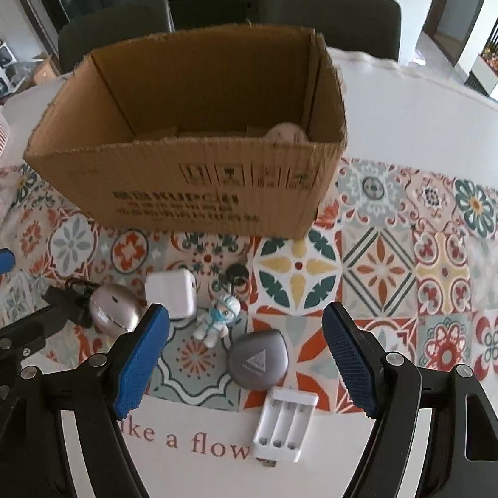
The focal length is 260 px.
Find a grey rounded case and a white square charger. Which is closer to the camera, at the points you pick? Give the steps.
Grey rounded case: pixel (259, 360), depth ≈ 20.1 cm
White square charger: pixel (173, 292), depth ≈ 22.5 cm
Depths: 20.1 < 22.5
Closer to the camera: grey rounded case
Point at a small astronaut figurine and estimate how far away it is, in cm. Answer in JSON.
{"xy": [218, 318], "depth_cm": 21.9}
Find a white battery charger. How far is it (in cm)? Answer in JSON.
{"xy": [285, 422], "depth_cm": 19.7}
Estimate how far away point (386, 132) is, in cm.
31.4
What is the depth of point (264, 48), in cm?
19.6
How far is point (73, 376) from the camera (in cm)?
6.1
